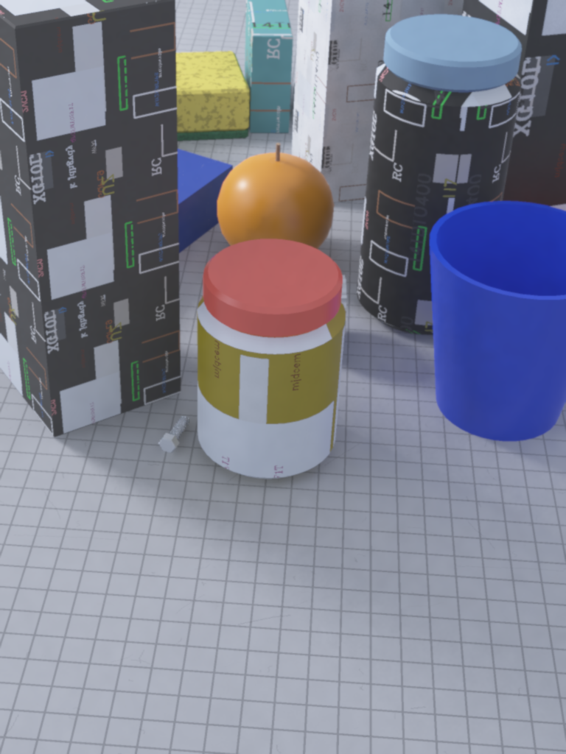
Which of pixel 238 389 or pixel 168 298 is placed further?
pixel 168 298

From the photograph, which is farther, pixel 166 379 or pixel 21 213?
pixel 166 379

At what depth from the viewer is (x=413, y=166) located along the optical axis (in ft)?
1.91

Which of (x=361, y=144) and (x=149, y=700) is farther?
(x=361, y=144)

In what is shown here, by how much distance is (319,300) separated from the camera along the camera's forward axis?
1.617 ft

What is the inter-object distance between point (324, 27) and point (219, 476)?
296mm

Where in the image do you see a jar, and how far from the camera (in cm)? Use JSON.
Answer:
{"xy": [432, 152], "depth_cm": 57.3}

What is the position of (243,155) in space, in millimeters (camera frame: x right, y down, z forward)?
(-27, -149, 806)

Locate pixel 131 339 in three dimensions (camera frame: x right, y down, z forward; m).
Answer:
(-0.070, -0.018, 0.555)

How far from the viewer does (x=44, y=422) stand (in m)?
0.57

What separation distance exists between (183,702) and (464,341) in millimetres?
206

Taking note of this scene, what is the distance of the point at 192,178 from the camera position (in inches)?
27.80

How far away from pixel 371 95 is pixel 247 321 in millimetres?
280

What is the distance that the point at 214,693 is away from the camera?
17.55 inches

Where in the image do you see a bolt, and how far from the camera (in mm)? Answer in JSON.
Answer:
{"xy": [173, 436], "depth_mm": 553}

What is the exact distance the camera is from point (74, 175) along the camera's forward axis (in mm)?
491

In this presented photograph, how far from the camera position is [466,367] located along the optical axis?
55.0cm

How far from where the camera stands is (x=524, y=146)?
0.65 meters

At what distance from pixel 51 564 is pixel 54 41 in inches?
8.26
